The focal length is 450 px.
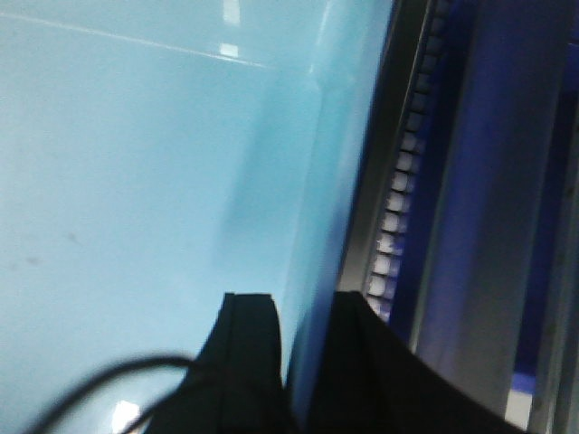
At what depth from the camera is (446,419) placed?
6.7cm

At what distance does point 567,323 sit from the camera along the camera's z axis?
0.821 ft

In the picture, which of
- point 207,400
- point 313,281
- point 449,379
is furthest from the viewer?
point 449,379

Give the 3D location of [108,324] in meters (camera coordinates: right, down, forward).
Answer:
(-0.084, 0.057, 0.209)

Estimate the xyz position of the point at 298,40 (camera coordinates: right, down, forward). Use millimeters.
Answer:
(4, -75, 209)

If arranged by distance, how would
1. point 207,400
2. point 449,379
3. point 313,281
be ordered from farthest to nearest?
point 449,379, point 313,281, point 207,400

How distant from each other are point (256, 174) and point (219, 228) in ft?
0.10

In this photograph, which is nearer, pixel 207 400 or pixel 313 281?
pixel 207 400

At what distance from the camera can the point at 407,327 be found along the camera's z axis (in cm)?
20.7

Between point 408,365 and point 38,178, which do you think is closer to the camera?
point 408,365

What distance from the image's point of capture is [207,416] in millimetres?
69

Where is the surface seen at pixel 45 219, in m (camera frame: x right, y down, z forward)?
(-0.114, 0.008, 0.211)

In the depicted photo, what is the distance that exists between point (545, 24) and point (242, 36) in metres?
0.14

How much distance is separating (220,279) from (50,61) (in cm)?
12.8

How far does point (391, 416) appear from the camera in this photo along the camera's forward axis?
0.07 metres

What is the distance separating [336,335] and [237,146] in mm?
139

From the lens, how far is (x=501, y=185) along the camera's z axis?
0.20m

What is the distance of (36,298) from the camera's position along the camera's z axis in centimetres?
20.7

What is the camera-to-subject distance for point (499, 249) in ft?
0.64

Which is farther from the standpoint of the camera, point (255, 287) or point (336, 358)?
point (255, 287)

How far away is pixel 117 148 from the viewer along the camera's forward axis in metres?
0.21

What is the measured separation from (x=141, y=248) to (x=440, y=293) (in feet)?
0.45
